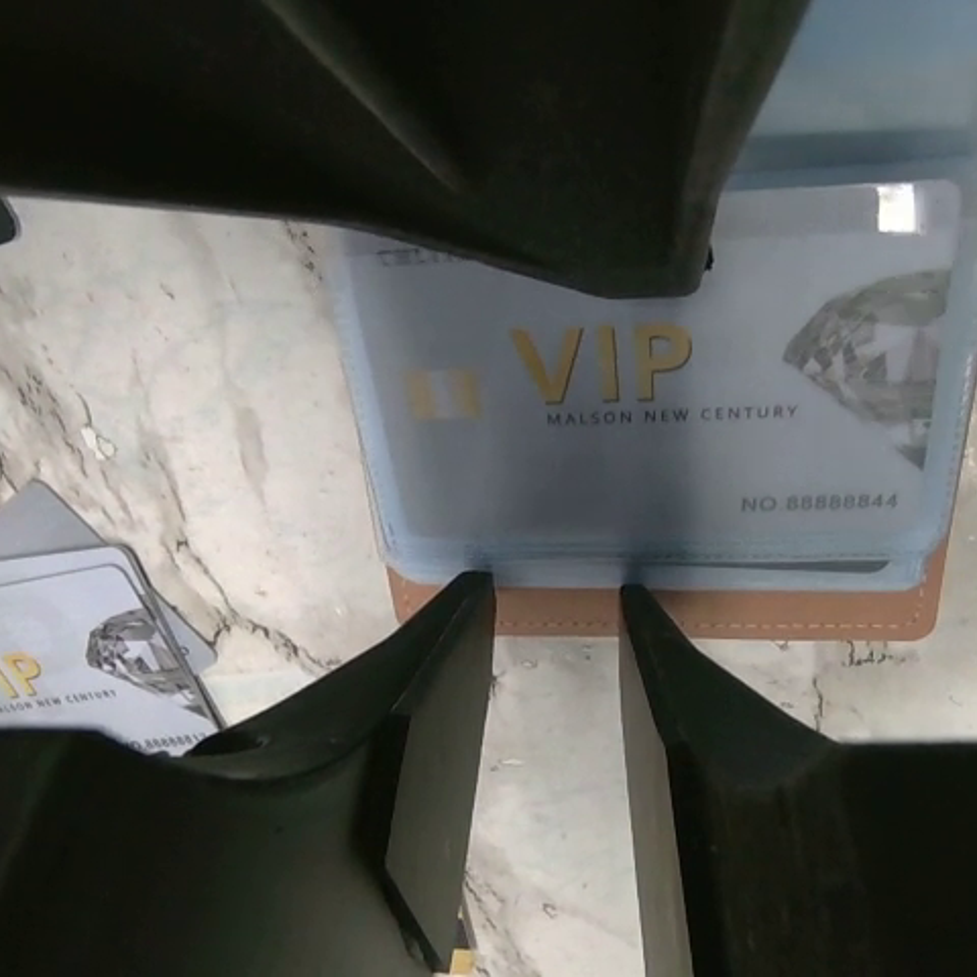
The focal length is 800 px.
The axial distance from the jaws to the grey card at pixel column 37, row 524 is 23 mm.
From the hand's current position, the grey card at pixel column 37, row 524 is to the left.
